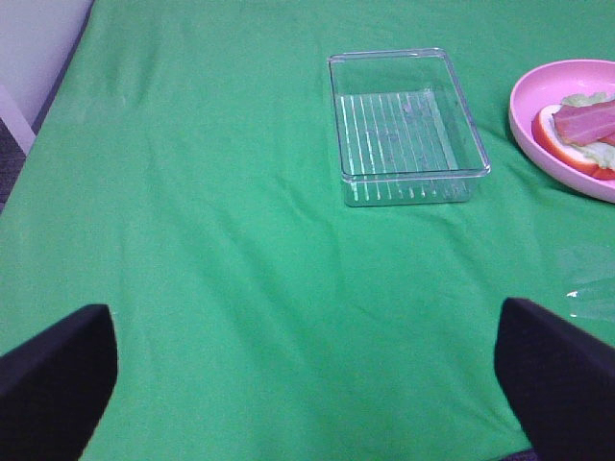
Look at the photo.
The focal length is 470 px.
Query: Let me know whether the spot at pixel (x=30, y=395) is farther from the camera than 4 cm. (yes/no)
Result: yes
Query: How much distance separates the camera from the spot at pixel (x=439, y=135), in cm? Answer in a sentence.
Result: The estimated depth of the spot at pixel (x=439, y=135) from the camera is 51.9 cm.
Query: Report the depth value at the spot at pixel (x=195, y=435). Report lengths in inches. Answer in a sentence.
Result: From the lens, the spot at pixel (x=195, y=435) is about 13.2 in away.
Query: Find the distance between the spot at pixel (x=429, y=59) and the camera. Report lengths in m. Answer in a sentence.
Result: The spot at pixel (x=429, y=59) sits 0.540 m from the camera.
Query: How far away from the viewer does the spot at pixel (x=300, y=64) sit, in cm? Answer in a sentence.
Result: In this image, the depth of the spot at pixel (x=300, y=64) is roughly 60.9 cm.
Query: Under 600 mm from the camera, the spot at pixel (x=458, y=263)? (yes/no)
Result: yes
